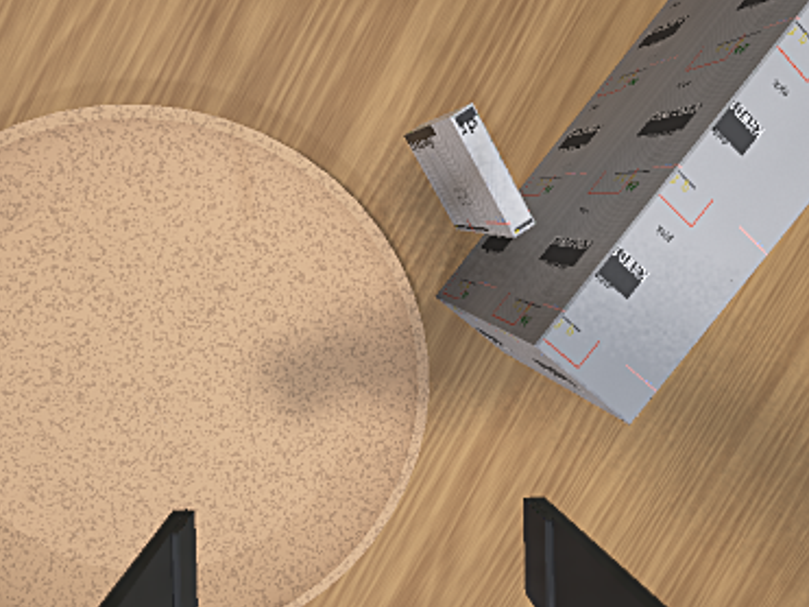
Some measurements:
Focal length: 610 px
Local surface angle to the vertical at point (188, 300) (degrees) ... 90 deg
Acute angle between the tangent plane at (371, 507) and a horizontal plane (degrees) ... 42 deg
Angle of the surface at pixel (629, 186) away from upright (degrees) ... 0 deg
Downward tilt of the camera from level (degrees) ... 72 deg
